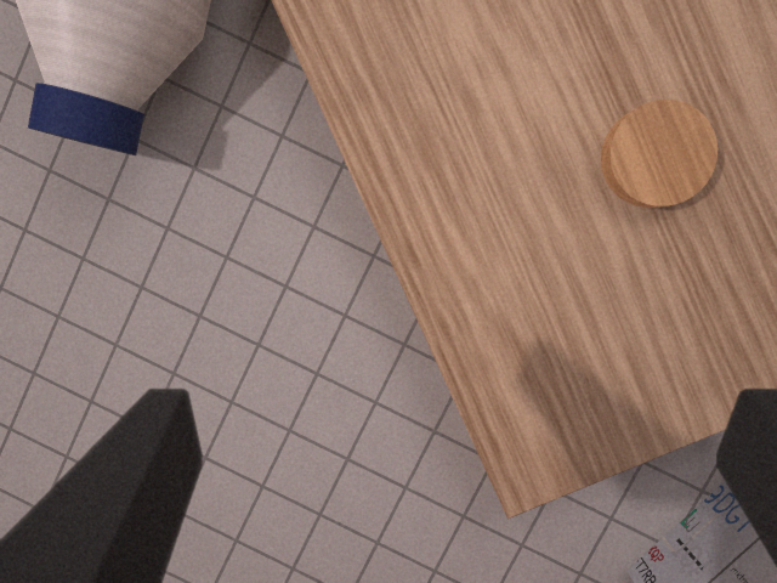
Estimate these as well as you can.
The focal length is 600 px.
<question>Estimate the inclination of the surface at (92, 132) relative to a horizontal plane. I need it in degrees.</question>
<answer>37</answer>
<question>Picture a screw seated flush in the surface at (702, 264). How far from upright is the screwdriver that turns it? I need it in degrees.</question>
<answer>0</answer>
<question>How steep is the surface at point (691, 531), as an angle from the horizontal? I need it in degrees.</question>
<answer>90</answer>
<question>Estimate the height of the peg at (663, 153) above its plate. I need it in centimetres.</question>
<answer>0.9</answer>
